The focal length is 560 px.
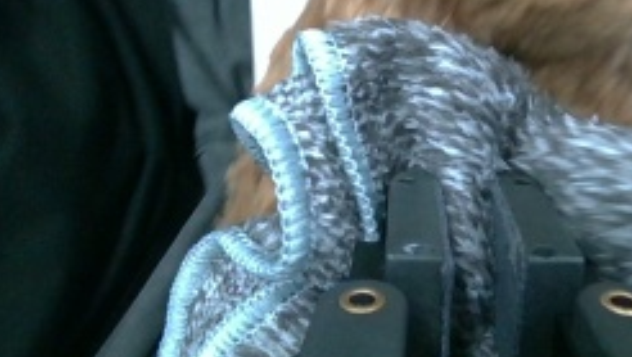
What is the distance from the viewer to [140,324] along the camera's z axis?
317 millimetres

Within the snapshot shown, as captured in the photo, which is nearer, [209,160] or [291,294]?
[291,294]

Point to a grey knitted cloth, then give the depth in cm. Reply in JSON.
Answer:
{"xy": [396, 137], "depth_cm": 10.7}

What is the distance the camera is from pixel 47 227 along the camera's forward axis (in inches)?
11.10

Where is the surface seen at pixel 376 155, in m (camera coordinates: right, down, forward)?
(0.011, -0.004, 0.103)

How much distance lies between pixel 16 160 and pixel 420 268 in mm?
253

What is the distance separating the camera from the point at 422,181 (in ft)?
0.31

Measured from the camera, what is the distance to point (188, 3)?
1.286ft

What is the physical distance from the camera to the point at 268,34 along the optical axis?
259 millimetres

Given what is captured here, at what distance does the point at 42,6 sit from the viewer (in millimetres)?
323

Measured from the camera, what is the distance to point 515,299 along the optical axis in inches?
2.94

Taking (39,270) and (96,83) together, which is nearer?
(39,270)

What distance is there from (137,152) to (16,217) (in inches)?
2.66

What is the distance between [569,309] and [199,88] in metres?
0.32

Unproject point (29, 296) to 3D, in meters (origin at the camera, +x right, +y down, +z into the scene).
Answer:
(-0.128, 0.054, 0.277)

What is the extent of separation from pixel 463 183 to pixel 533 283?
1.19 inches

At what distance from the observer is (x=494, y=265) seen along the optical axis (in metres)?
0.09

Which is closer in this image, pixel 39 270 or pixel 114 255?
pixel 39 270
